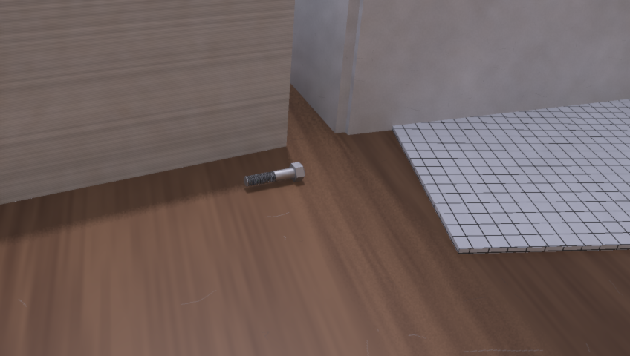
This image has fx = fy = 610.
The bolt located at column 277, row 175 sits 277 mm from the camera.
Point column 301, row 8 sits 352 mm from the camera.
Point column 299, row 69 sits 368 mm from the camera.
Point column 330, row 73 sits 326 mm from the camera.
